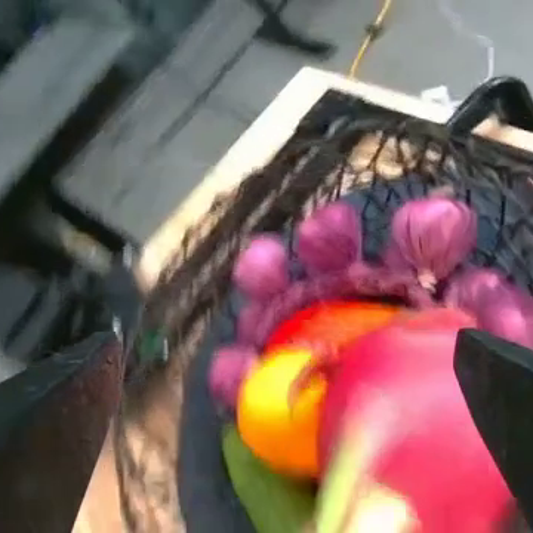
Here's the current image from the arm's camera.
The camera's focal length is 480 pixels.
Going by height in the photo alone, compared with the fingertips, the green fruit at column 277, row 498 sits lower.
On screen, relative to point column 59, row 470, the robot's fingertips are higher.
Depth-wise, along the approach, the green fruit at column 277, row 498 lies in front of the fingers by 0.114 m.
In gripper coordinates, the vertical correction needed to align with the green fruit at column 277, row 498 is 0.165 m down.
